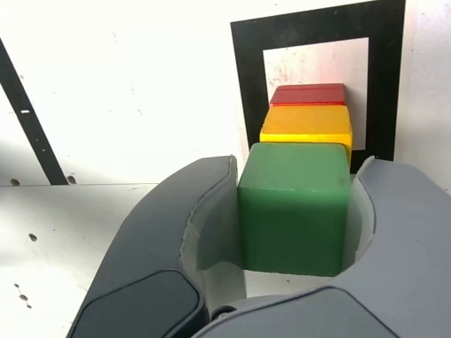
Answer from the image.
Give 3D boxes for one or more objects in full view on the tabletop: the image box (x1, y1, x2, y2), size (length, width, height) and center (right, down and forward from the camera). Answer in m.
red block: [270, 83, 346, 106], [0.039, 0.003, 0.039], [0.048, -0.044, 0.202] m

